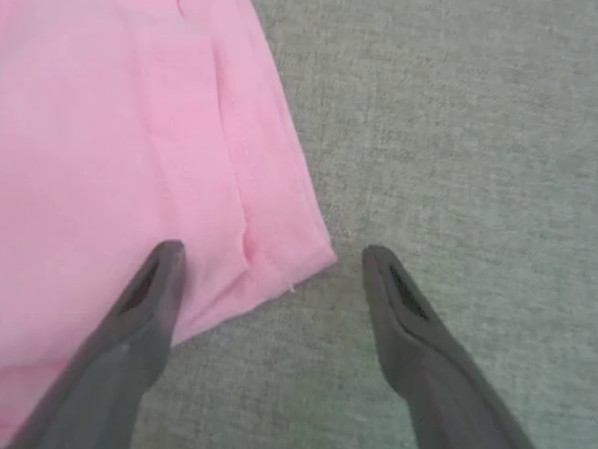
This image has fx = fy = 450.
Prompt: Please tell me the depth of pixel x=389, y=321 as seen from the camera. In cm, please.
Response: 8.9 centimetres.

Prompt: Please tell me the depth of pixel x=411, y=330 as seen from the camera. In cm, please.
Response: 8.4 centimetres.

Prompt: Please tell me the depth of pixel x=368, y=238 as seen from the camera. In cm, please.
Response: 12.2 centimetres.

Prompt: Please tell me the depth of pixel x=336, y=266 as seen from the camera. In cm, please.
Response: 11.9 centimetres.

